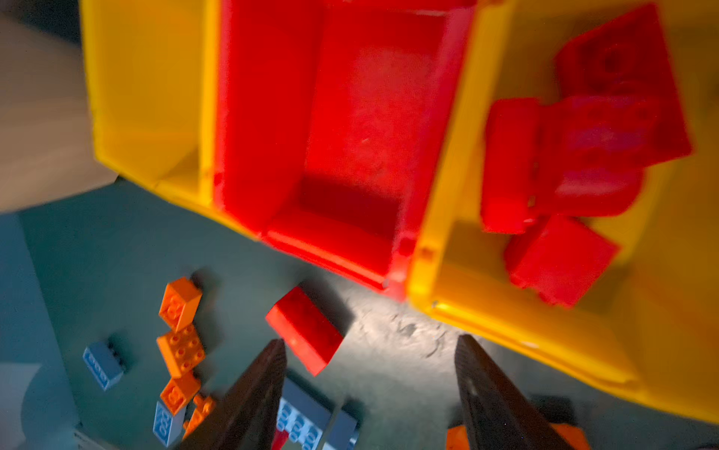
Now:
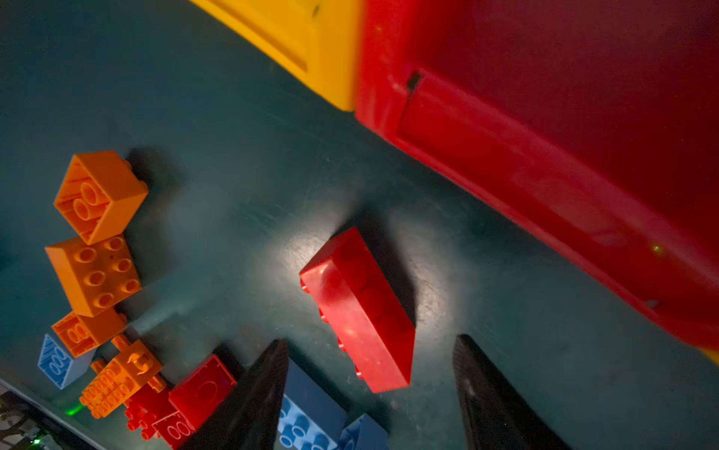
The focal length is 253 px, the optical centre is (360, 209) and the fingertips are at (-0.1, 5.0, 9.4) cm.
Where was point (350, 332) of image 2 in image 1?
[293, 342]
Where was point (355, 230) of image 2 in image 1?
[298, 287]
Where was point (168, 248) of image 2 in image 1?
[216, 325]
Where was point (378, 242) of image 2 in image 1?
[318, 293]
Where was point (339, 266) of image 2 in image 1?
[283, 309]
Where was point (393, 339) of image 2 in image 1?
[317, 343]
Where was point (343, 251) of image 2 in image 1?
[288, 301]
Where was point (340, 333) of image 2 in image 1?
[290, 344]
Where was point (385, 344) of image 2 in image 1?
[310, 344]
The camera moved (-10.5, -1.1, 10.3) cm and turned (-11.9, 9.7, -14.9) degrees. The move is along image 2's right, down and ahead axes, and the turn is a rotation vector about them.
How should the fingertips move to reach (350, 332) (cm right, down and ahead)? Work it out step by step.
In image 1: (293, 342)
Lens distortion: small
Corrected for the turn = (293, 342) rotated by (11.9, -9.7, 14.9) degrees = (226, 262)
Shift in x = 226 - 350 = -124 px
Pixels from centre = 226 - 360 = -134 px
Depth = (focal length * move right - pixels from centre * move ahead) / shift = (253 * (-10.5) - (-134) * 10.3) / (-124) = (-2656.5 - (-1380.2)) / (-124) = -1276.3 / (-124) = 10.3 cm
Right of the camera ≈ -0.4 cm
Down from the camera ≈ 4.7 cm
From the fingertips = (right, down, depth) - fingertips = (-0.4, 4.7, 10.3) - (-0.1, 5.0, 9.4) = (-0.3, -0.3, 0.9) cm
Between the fingers? maybe
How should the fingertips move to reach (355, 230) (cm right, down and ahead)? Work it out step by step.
In image 1: (298, 287)
Lens distortion: small
Corrected for the turn = (298, 287) rotated by (11.9, -9.7, 14.9) degrees = (242, 211)
Shift in x = 242 - 355 = -113 px
Pixels from centre = 242 - 360 = -118 px
Depth = (focal length * move right - pixels from centre * move ahead) / shift = (253 * (-10.5) - (-118) * 10.3) / (-113) = (-2656.5 - (-1215.4)) / (-113) = -1441.1 / (-113) = 12.8 cm
Right of the camera = (x - centre x) * depth / focal length = (355 - 360) * 12.8 / 253 = -0.3 cm
Down from the camera = (y - centre y) * depth / focal length = (230 - 209) * 12.8 / 253 = 1.1 cm
From the fingertips = (right, down, depth) - fingertips = (-0.3, 1.1, 12.8) - (-0.1, 5.0, 9.4) = (-0.2, -3.9, 3.4) cm
Between the fingers? no
